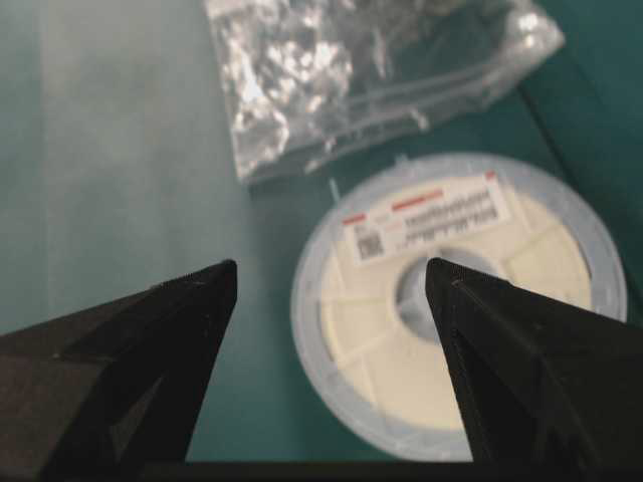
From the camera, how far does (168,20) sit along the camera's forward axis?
0.524 m

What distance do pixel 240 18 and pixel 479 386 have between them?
0.431m

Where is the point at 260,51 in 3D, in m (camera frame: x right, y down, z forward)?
(-0.041, -0.144, 0.472)

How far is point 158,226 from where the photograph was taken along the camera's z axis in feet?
1.419

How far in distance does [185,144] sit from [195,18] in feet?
0.403

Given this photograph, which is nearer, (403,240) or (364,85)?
(403,240)

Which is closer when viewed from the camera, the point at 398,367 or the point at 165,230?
the point at 398,367

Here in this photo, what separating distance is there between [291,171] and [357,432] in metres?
0.177

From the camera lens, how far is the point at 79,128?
49.5cm

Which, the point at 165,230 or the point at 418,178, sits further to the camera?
the point at 165,230

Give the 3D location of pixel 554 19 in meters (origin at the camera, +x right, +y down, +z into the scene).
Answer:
(0.154, -0.150, 0.424)

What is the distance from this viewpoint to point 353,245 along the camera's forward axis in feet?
1.223

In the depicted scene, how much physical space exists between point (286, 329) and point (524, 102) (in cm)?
20.1

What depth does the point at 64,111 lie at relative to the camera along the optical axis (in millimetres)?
507

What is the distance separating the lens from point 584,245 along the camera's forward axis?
13.32 inches

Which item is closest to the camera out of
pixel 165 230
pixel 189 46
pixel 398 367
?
pixel 398 367

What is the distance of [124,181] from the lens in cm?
45.8

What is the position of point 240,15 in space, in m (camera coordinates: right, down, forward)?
(-0.059, -0.179, 0.497)

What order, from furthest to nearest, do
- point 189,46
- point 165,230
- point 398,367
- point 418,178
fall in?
1. point 189,46
2. point 165,230
3. point 418,178
4. point 398,367

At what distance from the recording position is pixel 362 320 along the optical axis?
35.2cm

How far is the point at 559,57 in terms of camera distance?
1.344 feet

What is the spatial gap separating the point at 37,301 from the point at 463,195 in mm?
282

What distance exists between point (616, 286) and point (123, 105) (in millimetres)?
363
